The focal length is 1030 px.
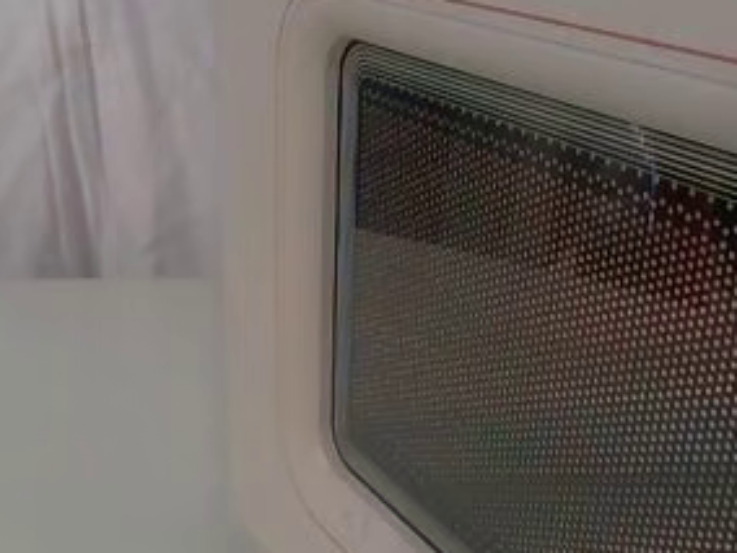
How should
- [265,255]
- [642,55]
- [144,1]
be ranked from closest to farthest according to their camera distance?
[642,55]
[265,255]
[144,1]

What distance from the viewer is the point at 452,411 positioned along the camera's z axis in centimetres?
25.8

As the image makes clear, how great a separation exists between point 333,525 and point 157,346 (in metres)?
0.259

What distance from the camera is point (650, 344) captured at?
0.200m

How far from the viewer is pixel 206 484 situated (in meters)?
0.429

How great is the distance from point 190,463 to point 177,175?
28.1 centimetres

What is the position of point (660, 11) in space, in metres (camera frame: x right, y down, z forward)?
(0.049, -0.045, 0.173)

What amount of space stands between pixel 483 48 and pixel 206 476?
10.70 inches

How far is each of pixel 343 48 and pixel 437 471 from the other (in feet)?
0.368

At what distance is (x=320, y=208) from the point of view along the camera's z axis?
288 millimetres

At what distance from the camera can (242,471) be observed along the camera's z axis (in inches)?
14.08

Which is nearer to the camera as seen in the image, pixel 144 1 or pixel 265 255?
pixel 265 255

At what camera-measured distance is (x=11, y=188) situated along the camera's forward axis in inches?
26.34

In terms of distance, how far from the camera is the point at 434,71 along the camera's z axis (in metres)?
0.236

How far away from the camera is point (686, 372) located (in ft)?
0.637

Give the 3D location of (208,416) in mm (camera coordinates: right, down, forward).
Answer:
(-74, 65, 479)

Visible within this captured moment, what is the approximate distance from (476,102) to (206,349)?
1.138ft

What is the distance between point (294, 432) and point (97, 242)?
0.404 m

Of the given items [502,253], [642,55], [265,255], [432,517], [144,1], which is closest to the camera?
[642,55]

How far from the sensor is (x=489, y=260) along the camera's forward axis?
0.235m

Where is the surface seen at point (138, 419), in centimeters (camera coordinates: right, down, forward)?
(-10.6, 6.6, 47.5)

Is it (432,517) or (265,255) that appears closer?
(432,517)

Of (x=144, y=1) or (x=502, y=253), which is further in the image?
(x=144, y=1)
